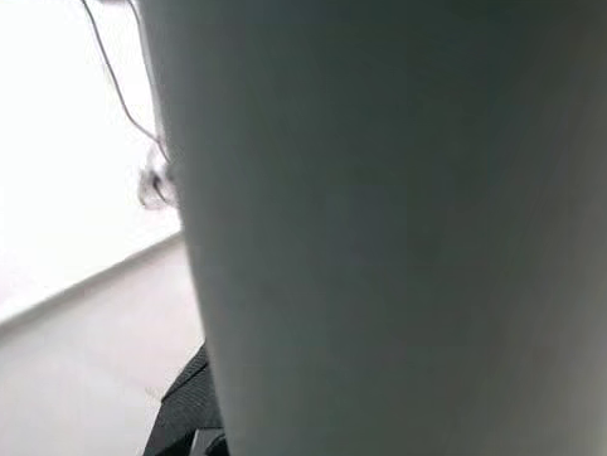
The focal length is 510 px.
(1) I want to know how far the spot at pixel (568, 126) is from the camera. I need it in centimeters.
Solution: Roughly 4.0 cm
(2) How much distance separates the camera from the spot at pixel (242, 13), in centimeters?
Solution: Roughly 4.4 cm
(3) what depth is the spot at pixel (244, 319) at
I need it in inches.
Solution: Roughly 2.1 in
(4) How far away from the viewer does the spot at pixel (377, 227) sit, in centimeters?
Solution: Roughly 4.5 cm
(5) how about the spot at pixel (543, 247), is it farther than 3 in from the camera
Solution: No
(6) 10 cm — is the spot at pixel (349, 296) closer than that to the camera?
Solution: Yes
